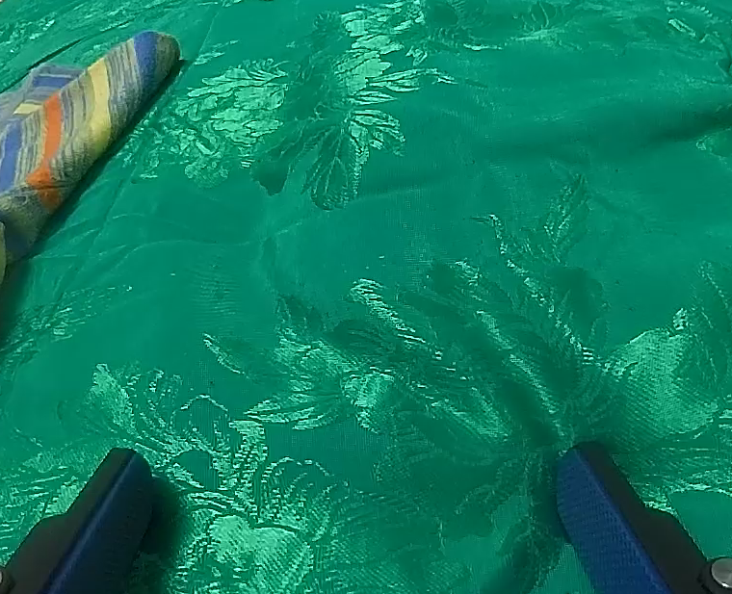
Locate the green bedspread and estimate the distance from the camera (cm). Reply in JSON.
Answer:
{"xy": [485, 230], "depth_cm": 14.3}

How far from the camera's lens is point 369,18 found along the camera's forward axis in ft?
0.89

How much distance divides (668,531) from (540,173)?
0.341 feet

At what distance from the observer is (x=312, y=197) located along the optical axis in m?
0.17

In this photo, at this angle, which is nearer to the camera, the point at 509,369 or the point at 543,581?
the point at 543,581

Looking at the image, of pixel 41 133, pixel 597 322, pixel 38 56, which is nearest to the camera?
pixel 597 322

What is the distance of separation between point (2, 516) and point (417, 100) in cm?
17.7

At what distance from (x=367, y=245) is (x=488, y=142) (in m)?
0.05

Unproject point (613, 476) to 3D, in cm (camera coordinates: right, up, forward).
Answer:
(4.1, -2.9, 8.9)

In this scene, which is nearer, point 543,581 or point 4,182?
point 543,581

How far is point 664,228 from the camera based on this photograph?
0.13 meters

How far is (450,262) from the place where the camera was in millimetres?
138

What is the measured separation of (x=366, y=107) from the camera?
202 mm

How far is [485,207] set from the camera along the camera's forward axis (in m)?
0.15

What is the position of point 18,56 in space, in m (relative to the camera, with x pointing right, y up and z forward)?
(-0.319, 0.223, 0.447)

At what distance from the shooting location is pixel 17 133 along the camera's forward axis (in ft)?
0.88

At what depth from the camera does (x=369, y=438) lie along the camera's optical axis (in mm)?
110

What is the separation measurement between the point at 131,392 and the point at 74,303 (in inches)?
2.09
